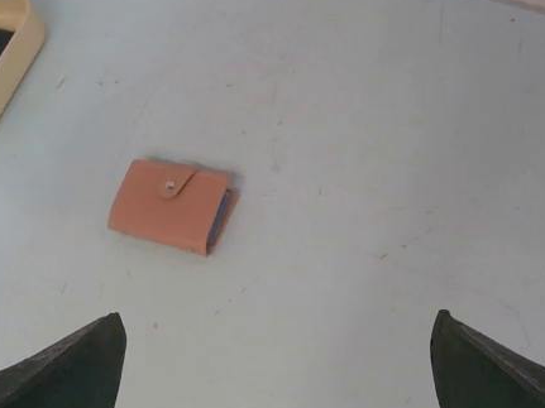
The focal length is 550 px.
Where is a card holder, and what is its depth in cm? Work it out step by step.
Location: (175, 201)
Opposite edges: (162, 243), (184, 165)
Size in pixels = √((184 − 162)² + (243 − 165)²) = 81 px
Real size ≈ 7.8 cm
Distance from the camera = focal length × real size ÷ size in pixels = 550 × 7.8 ÷ 81 = 53.0 cm
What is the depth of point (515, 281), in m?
0.455
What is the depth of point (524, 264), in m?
0.459
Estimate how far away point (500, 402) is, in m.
0.102
